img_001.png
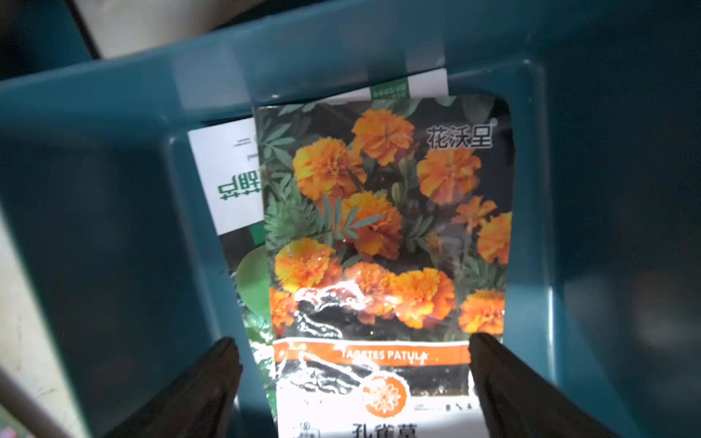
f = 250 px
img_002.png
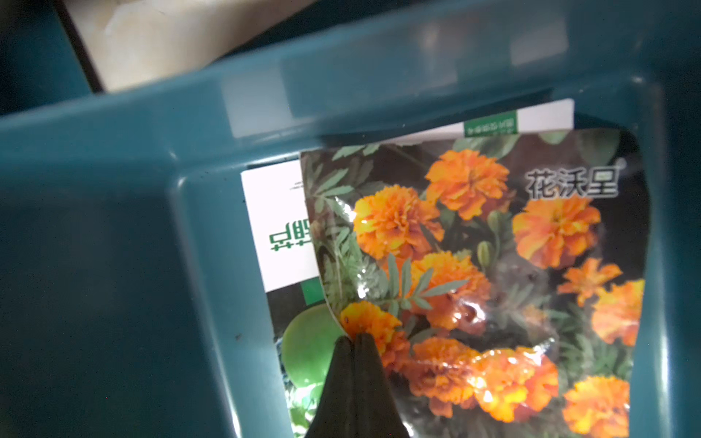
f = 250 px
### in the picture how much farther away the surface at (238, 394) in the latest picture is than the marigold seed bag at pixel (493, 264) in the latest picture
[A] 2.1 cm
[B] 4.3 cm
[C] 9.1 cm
[A]

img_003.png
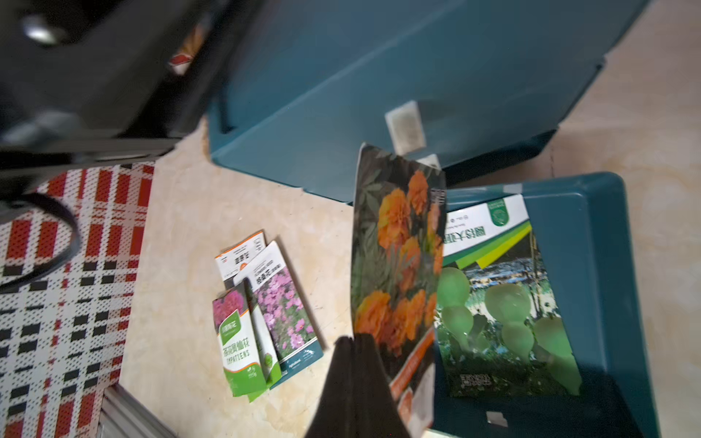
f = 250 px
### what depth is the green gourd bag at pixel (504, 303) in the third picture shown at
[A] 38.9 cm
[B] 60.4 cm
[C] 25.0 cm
[C]

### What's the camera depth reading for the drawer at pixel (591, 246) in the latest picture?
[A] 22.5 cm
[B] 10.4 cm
[A]

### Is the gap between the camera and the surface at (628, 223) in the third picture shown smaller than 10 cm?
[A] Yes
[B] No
[B]

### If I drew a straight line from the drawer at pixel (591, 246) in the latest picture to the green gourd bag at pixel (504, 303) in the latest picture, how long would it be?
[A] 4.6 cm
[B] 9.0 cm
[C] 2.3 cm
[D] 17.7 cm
[B]

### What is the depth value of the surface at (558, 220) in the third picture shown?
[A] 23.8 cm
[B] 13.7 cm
[A]

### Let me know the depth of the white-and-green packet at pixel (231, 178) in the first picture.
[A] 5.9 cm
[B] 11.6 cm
[B]

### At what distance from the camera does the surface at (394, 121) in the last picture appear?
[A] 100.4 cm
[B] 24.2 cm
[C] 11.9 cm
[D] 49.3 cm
[C]

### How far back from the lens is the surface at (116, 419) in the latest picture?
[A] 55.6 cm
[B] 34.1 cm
[A]

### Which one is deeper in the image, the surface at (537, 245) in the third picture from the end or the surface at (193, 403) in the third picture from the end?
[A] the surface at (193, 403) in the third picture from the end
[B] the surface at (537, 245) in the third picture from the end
[B]

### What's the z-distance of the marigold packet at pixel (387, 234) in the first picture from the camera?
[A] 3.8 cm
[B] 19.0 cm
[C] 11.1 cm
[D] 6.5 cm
[C]

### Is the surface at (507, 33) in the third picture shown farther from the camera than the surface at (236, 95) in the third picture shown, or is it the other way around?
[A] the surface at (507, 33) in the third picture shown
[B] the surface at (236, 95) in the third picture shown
[B]

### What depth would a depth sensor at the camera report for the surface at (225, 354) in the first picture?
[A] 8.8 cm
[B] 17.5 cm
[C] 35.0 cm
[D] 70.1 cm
[A]

